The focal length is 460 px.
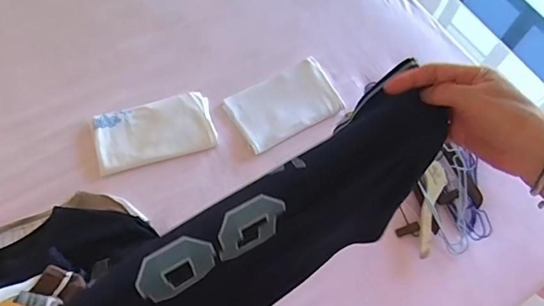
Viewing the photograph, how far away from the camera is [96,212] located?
2.930 ft

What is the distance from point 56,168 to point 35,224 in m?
0.162

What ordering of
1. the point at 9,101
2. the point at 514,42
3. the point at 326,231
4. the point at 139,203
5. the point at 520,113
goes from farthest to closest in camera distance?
the point at 514,42, the point at 9,101, the point at 139,203, the point at 326,231, the point at 520,113

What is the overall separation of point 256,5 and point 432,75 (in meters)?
0.828

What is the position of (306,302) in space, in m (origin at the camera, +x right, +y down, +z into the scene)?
(0.064, 0.278, 0.845)

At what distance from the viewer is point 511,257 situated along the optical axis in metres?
0.900

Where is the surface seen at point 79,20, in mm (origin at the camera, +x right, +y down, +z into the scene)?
(-489, -338, 1158)

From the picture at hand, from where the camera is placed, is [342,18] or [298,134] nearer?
[298,134]

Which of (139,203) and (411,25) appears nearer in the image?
(139,203)

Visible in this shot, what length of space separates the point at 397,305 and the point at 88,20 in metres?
0.990

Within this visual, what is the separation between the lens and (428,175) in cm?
94.4

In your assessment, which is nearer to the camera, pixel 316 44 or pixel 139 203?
pixel 139 203

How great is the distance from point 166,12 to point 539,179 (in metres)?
1.021

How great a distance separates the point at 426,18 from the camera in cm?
120.5

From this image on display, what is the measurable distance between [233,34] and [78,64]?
0.383 metres

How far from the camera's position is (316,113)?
1014mm

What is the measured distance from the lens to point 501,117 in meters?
0.364

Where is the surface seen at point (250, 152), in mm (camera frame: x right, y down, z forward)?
(-46, -1, 976)

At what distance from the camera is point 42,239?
0.878m

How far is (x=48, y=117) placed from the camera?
104.8 cm

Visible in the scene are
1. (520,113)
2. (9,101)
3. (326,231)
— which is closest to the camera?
(520,113)

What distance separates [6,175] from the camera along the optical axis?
39.26 inches

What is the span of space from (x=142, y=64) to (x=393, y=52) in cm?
61.9
